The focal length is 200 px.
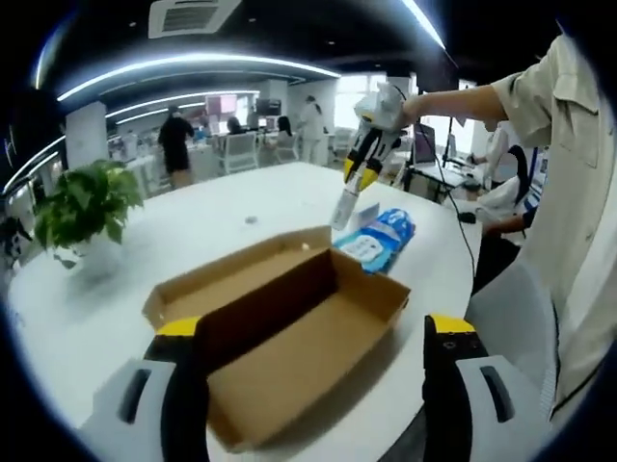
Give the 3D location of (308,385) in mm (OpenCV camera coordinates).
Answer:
(-10, 204, 209)

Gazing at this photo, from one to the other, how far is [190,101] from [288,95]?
3199mm

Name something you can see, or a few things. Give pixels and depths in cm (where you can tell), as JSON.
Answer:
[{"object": "grey chair", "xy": [516, 308]}, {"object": "blue soft wipes pack", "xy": [378, 236], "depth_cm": 48.1}, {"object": "potted plant", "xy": [87, 202]}, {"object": "clear plastic bottle", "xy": [346, 206]}, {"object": "brown cardboard shoe box", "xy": [289, 327], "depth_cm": 29.3}]

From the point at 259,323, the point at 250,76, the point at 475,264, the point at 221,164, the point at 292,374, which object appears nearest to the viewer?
the point at 292,374

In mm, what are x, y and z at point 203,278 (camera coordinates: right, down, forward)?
(-211, 92, 335)

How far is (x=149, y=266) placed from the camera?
37.6 centimetres

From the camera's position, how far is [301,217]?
627 mm

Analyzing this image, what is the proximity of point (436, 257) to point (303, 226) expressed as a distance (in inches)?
14.88

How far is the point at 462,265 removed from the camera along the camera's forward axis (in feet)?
1.42

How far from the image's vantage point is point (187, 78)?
128.99 inches

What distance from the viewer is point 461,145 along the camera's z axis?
10.983 feet

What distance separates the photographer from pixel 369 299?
0.31 m

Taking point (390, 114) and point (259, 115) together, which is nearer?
point (390, 114)

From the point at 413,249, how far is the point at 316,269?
30.4 cm

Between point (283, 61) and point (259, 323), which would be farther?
point (283, 61)

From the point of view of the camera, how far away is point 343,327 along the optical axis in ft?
0.97

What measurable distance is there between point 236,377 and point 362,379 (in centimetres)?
17.2

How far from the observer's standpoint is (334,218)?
0.41 m
